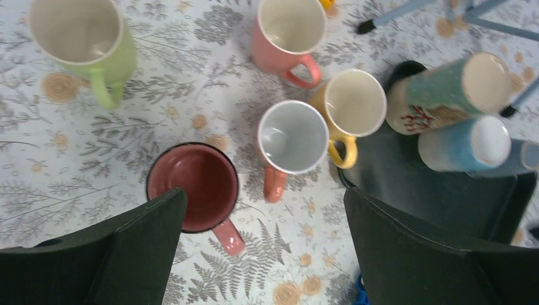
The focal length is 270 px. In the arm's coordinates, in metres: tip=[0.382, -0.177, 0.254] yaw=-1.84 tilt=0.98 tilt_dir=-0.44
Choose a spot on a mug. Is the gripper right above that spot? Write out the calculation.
Mug: at (79, 31)
Spot straight below the gripper: (237, 184)
Offset right in the image: about -0.178 m
Offset up in the image: about 0.177 m
Image right, in the arm's axes = (cos(yaw), sin(yaw)) = (cos(-1.84), sin(-1.84)) = (-0.266, -0.964)
Image up, in the arm's axes = (-sin(yaw), cos(yaw)) = (0.964, -0.266)
Move = offset right * image right + offset up * image up = -0.178 * (-0.266, -0.964) + 0.177 * (0.964, -0.266) = (0.218, 0.125) m
New position = tip + move = (0.382, -0.177) + (0.218, 0.125) = (0.600, -0.052) m
Distance to move = sqrt(0.218^2 + 0.125^2) = 0.251 m
Lined up (within 0.02 m)? 0.251 >= 0.02, so no
